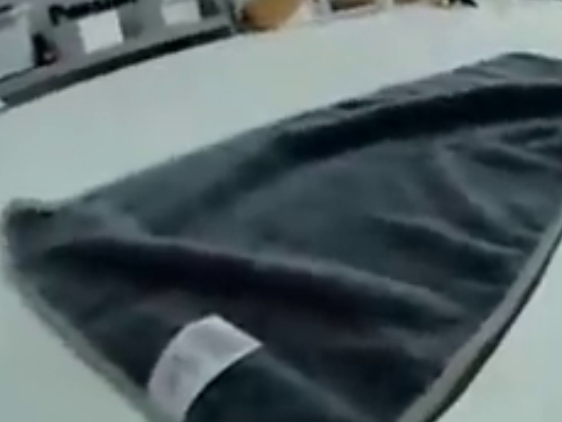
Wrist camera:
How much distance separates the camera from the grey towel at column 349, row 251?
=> 28.3 cm
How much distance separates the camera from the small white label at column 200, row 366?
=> 21.2 cm
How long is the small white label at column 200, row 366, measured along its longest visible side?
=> 5.0 cm
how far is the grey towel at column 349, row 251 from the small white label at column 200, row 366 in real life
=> 11.0 cm
